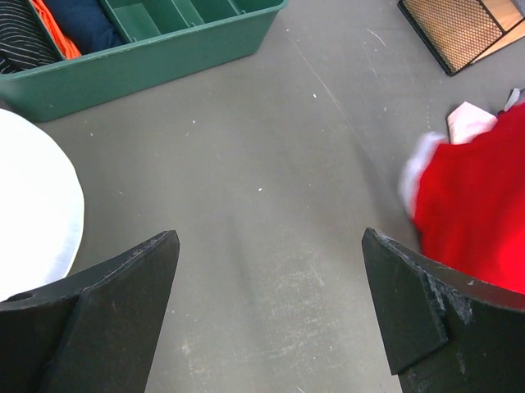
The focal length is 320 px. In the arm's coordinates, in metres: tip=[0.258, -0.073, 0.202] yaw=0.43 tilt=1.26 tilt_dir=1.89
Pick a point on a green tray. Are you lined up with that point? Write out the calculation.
Green tray: pixel (179, 38)
Where the gripper would land, going straight down: (211, 281)
Gap right in the image ~ -0.056 m
Gap up in the image ~ 0.211 m
Image right, in the arm's axes = (cos(yaw), sin(yaw)) = (cos(0.43), sin(0.43)) = (0.909, 0.417)
Image up, in the arm's axes = (-sin(yaw), cos(yaw)) = (-0.417, 0.909)
Move = gap right * image right + gap up * image up = -0.056 * (0.909, 0.417) + 0.211 * (-0.417, 0.909) = (-0.139, 0.168) m
Target = tip + move = (0.258, -0.073) + (-0.139, 0.168) = (0.119, 0.095) m
Length of the move = sqrt((-0.139)**2 + 0.168**2) = 0.218 m
Lined up (within 0.02 m)? 0.218 >= 0.02, so no
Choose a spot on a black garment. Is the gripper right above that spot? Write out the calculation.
Black garment: pixel (26, 49)
Where the gripper would land, going straight down: (211, 281)
Gap right in the image ~ -0.173 m
Gap up in the image ~ 0.168 m
Image right, in the arm's axes = (cos(yaw), sin(yaw)) = (cos(0.43), sin(0.43)) = (0.909, 0.417)
Image up, in the arm's axes = (-sin(yaw), cos(yaw)) = (-0.417, 0.909)
Move = gap right * image right + gap up * image up = -0.173 * (0.909, 0.417) + 0.168 * (-0.417, 0.909) = (-0.227, 0.081) m
Target = tip + move = (0.258, -0.073) + (-0.227, 0.081) = (0.031, 0.008) m
Length of the move = sqrt((-0.227)**2 + 0.081**2) = 0.241 m
Lined up (within 0.02 m)? 0.241 >= 0.02, so no
